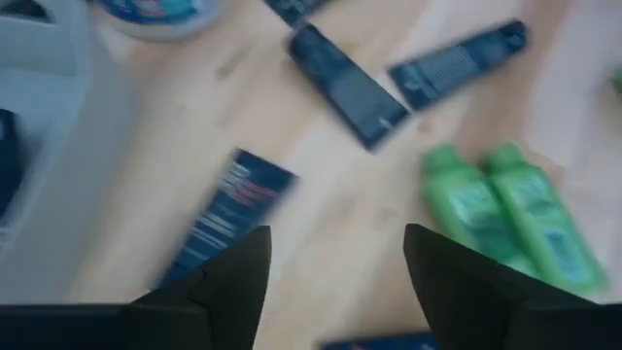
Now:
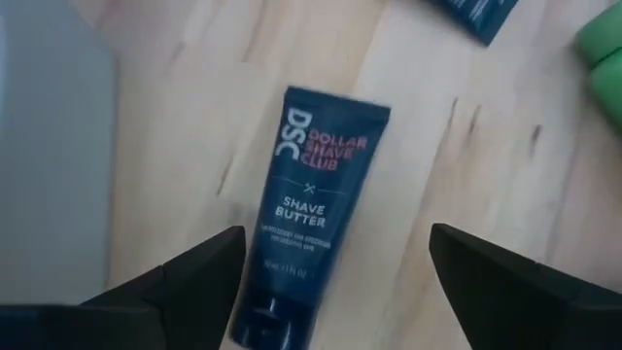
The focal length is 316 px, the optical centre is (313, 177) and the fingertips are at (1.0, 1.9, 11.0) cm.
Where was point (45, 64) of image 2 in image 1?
[103, 104]
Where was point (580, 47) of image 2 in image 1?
[420, 165]
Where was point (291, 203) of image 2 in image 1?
[214, 217]
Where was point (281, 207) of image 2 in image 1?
[208, 218]
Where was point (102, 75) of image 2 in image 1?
[128, 114]
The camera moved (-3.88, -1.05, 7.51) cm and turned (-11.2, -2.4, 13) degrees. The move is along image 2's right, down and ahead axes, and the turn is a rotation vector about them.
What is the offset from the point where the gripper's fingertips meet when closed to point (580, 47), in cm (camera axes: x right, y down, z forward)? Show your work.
In image 1: (420, 165)
Lens distortion: small
With the camera's turn undone = (420, 165) rotated by (11.2, 2.4, -13) degrees = (426, 75)
Disparity in x = 426 − 580 = -154 px
Pixels from centre = 426 − 313 = 113 px
Depth = (focal length × move right − pixels from centre × move ahead) / disparity = (316 × (-3.88) − 113 × 7.51) / (-154) = (-1226.08 − 848.63) / (-154) = -2074.71 / (-154) = 13.5 cm
Right of the camera ≈ 11.6 cm
Down from the camera ≈ -5.6 cm
Offset = (right, down, depth) − fingertips = (11.6, -5.6, 13.5) − (1.0, 1.9, 11.0) = (10.6, -7.5, 2.5) cm
Between the fingers? no
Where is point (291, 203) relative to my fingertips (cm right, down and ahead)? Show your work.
In image 1: (214, 217)
Lens distortion: small
With the camera's turn undone = (214, 217) rotated by (11.2, 2.4, -13) degrees = (234, 175)
Disparity in x = 234 − 291 = -57 px
Pixels from centre = 234 − 313 = -79 px
Depth = (focal length × move right − pixels from centre × move ahead) / disparity = (316 × (-3.88) − (-79) × 7.51) / (-57) = (-1226.08 − (-593.29)) / (-57) = -632.79 / (-57) = 11.1 cm
Right of the camera = (x − centre x) × depth / focal length = (291 − 313) × 11.1 / 316 = -0.8 cm
Down from the camera = (y − centre y) × depth / focal length = (203 − 177) × 11.1 / 316 = 0.9 cm
Offset = (right, down, depth) − fingertips = (-0.8, 0.9, 11.1) − (1.0, 1.9, 11.0) = (-1.8, -1.0, 0.1) cm
Between the fingers? maybe
